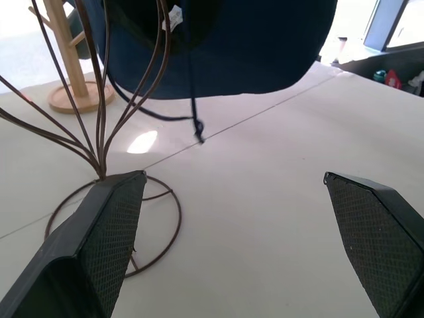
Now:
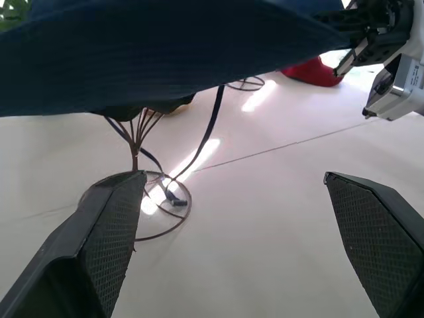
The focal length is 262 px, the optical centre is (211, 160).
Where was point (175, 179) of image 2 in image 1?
hidden
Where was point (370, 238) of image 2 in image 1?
on the gripper
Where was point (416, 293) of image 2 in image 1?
on the gripper
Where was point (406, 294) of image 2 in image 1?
on the gripper
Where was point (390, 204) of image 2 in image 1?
on the gripper
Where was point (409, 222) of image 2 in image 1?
on the gripper
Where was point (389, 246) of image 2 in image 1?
on the gripper
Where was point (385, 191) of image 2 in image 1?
on the gripper
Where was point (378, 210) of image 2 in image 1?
on the gripper
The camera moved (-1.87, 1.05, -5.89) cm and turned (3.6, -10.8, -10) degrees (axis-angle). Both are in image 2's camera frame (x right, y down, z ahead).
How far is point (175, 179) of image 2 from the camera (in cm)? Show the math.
Same point in image 1: hidden, so can't triangulate
Depth ~ 42.1 cm
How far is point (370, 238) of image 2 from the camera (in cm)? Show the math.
Same point in image 1: it moves with the camera, so can't triangulate
Depth ~ 7.5 cm
